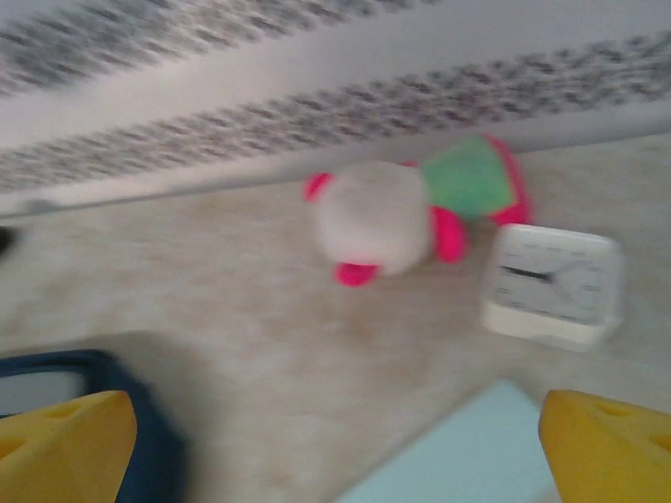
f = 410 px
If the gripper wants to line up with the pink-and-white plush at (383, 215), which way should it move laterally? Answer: right
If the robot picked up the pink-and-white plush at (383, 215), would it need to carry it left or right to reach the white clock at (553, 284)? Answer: right
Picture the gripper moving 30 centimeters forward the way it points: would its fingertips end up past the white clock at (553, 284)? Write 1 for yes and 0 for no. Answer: 1
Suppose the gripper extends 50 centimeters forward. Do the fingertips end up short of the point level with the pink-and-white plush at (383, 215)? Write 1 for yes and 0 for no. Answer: 0
